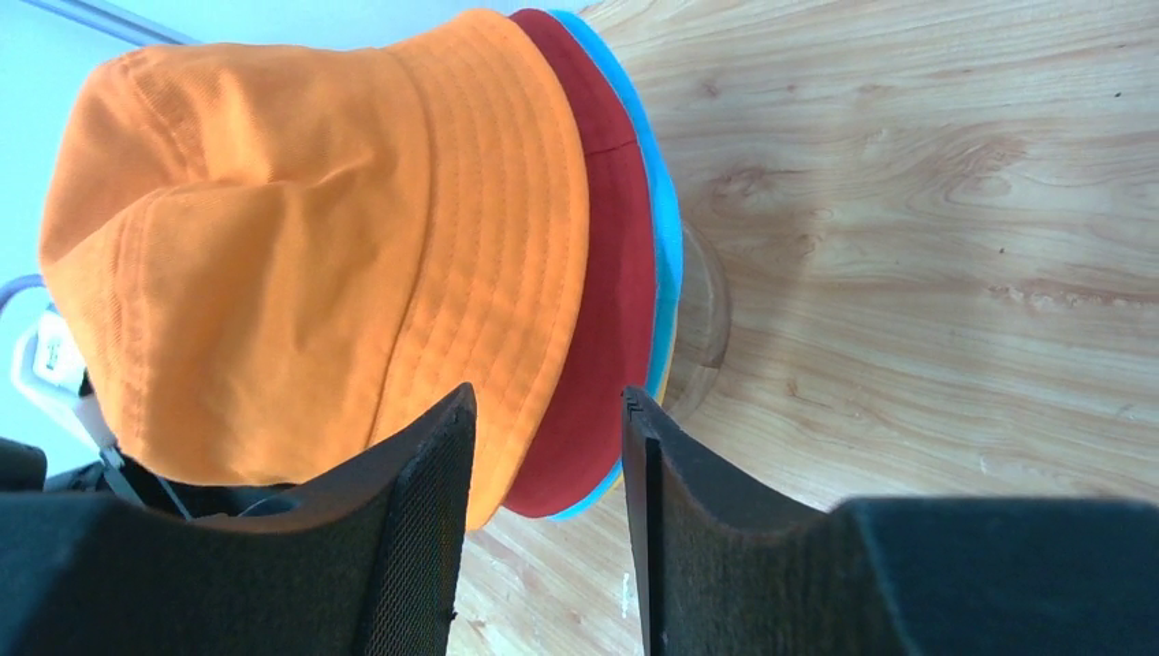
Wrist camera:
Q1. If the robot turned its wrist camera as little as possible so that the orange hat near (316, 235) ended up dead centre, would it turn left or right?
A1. left

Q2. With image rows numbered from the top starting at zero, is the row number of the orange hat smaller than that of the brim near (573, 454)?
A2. yes

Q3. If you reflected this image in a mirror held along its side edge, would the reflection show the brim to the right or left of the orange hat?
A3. left

